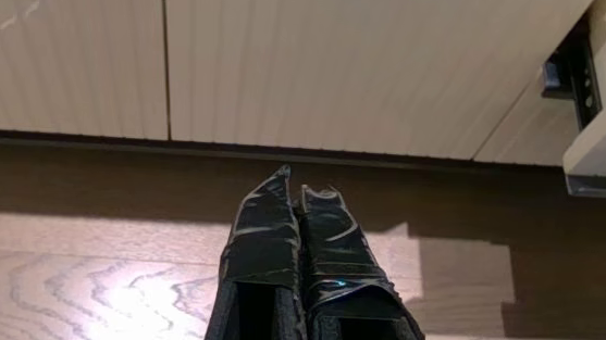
**What distance is the closed door panels at pixel (308,11) from the camera at, in mm? Tell me briefly.**
539 mm, roughly.

**Estimate how far from the lens the surface at (603,327) is. Give it in mm. Tell me briefly.**
That's 812 mm.

**How far is the surface at (603,327) from the closed door panels at pixel (308,11), in mm? Tell me briefly.**
About 513 mm.

**distance from camera to the surface at (104,71), in mm? Tell me briefly.**
599 mm or so.

**Tell me whether the surface at (44,73) is closer to the camera than the surface at (501,322). Yes or no?**
yes

**need distance the surface at (501,322) to the surface at (187,47)
Give it in mm. Tell me briefly.**
Close to 462 mm.

**If I'm looking through this camera, how far away is the surface at (436,3), in mm? Tell me briefly.**
Maybe 534 mm.

